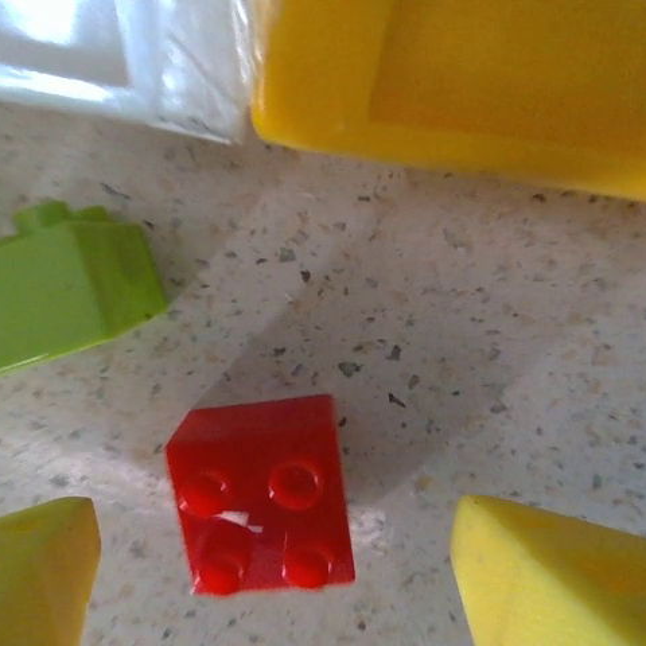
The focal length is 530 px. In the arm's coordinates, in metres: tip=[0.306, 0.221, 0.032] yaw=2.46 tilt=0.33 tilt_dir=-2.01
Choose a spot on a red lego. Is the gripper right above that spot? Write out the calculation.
Red lego: pixel (264, 512)
Going straight down, the gripper lands at: (274, 519)
Offset right in the image ≈ -0.001 m
Offset up in the image ≈ 0.002 m
Image right, in the arm's axes = (cos(yaw), sin(yaw)) = (cos(2.46), sin(2.46)) = (-0.777, 0.630)
Image up, in the arm's axes = (-sin(yaw), cos(yaw)) = (-0.630, -0.777)
Move = offset right · image right + offset up · image up = -0.001 · (-0.777, 0.630) + 0.002 · (-0.630, -0.777) = (0.000, -0.002) m
Target = tip + move = (0.306, 0.221) + (0.000, -0.002) = (0.306, 0.219) m
Length of the move = √(0.000² + (-0.002)²) = 0.002 m
Lined up (within 0.02 m)? 0.002 < 0.02, so yes
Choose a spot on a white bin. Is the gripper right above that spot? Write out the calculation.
White bin: pixel (35, 54)
Going straight down, the gripper lands at: (274, 519)
Offset right in the image ≈ -0.030 m
Offset up in the image ≈ 0.075 m
Image right, in the arm's axes = (cos(yaw), sin(yaw)) = (cos(2.46), sin(2.46)) = (-0.777, 0.630)
Image up, in the arm's axes = (-sin(yaw), cos(yaw)) = (-0.630, -0.777)
Move = offset right · image right + offset up · image up = -0.030 · (-0.777, 0.630) + 0.075 · (-0.630, -0.777) = (-0.024, -0.077) m
Target = tip + move = (0.306, 0.221) + (-0.024, -0.077) = (0.282, 0.144) m
Length of the move = √((-0.024)² + (-0.077)²) = 0.081 m
Lined up (within 0.02 m)? 0.081 ≥ 0.02, so no
